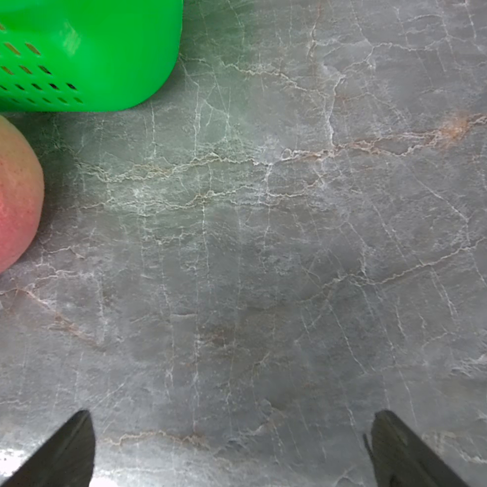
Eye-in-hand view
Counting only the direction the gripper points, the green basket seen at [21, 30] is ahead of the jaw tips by 0.07 m.
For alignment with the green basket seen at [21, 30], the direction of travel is left.
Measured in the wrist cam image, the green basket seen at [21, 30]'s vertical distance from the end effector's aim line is 0.10 m up.
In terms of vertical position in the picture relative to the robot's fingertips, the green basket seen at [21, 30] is further up.
